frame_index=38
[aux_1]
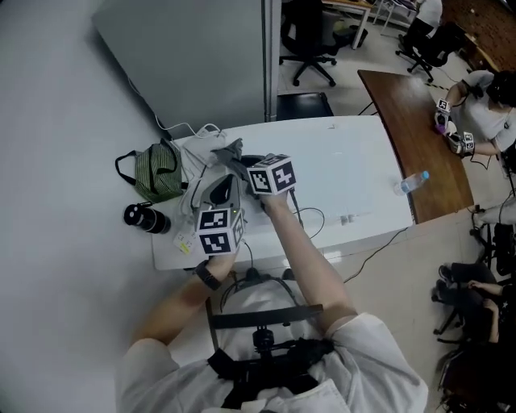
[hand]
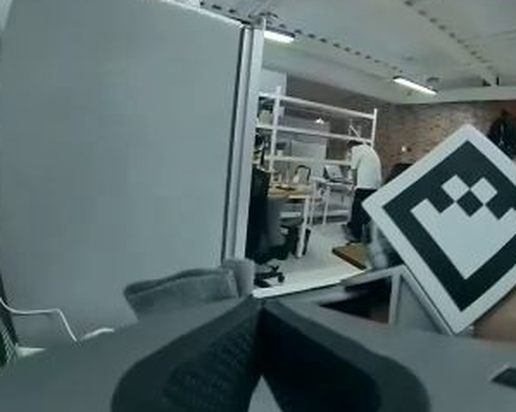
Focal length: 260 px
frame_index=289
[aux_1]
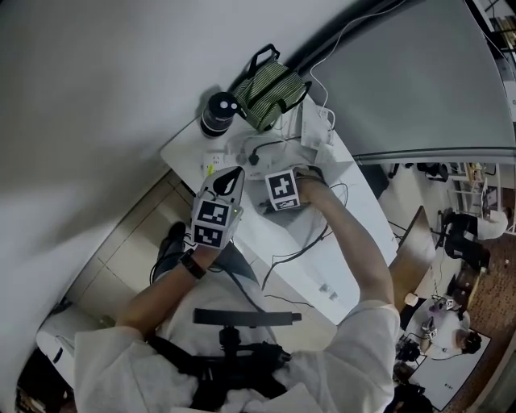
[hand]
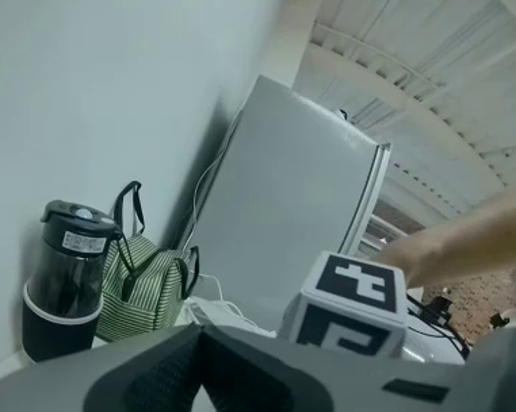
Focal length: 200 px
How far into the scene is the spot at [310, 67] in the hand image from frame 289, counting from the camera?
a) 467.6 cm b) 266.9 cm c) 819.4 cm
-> b
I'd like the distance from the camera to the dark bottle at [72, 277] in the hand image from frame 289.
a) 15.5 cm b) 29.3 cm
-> a
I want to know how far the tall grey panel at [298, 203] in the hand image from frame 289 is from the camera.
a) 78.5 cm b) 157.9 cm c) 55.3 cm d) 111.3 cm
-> a
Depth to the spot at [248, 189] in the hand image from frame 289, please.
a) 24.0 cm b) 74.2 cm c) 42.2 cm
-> b
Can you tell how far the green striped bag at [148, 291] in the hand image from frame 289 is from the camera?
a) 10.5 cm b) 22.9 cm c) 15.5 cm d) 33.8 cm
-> d
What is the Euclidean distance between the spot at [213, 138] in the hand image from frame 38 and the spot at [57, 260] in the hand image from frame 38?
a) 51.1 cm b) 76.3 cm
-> a
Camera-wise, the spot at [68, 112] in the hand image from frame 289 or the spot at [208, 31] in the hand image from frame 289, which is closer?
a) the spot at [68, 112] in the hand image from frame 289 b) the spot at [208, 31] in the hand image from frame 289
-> a
